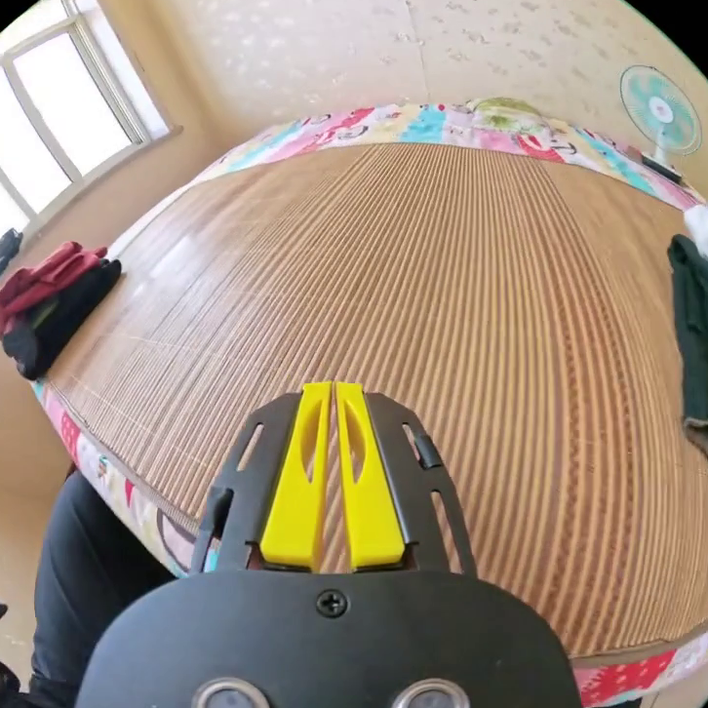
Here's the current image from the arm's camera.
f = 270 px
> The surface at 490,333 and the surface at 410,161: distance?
48.9 centimetres
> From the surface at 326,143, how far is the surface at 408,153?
35.4 centimetres
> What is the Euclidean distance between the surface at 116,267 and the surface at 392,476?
79.7 centimetres
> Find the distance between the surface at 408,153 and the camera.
55.2 centimetres
